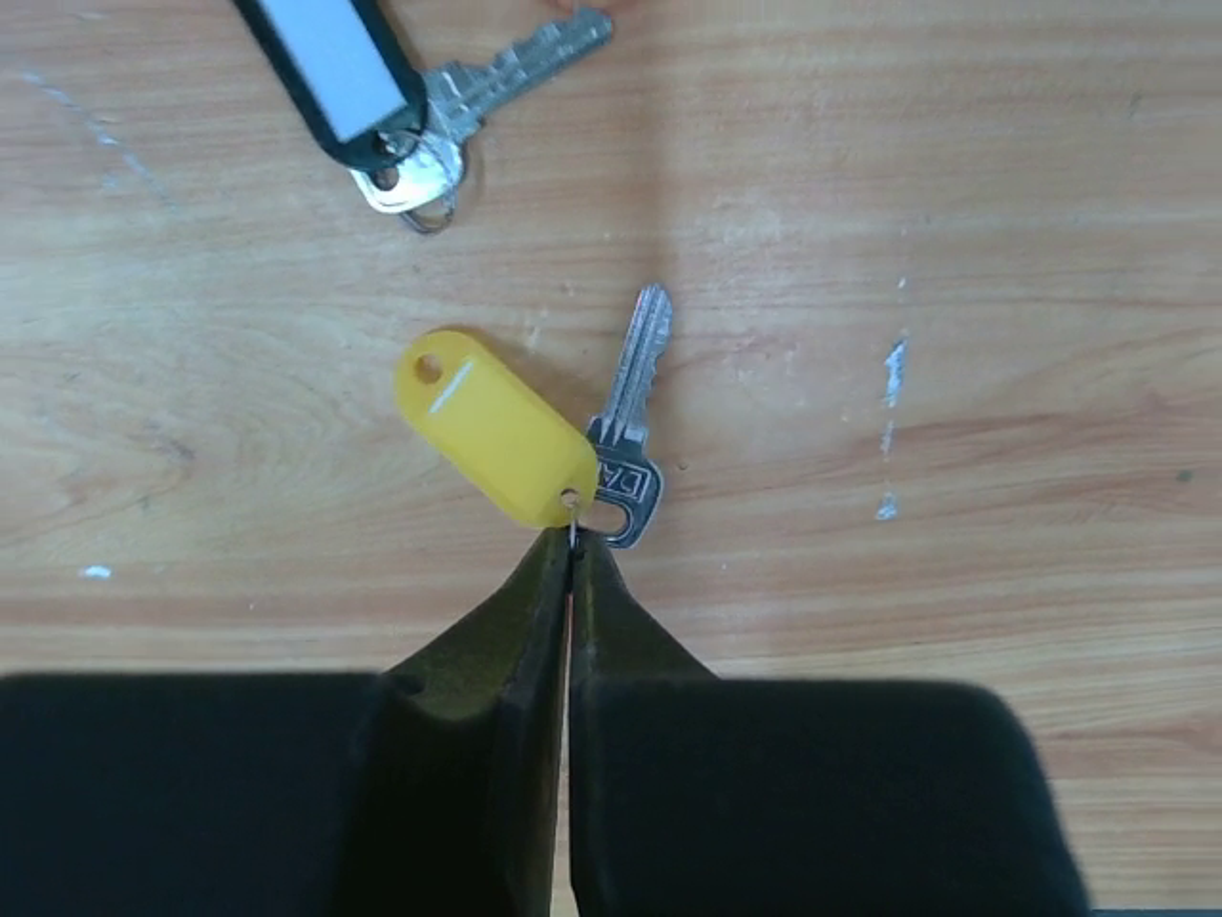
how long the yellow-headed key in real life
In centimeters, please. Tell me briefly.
In the real world, the longest dimension of the yellow-headed key is about 4.8 cm.
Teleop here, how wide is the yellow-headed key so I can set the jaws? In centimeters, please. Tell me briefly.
The estimated width of the yellow-headed key is 2.3 cm.
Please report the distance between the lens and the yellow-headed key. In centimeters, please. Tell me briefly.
In camera coordinates, the yellow-headed key has a depth of 15.2 cm.
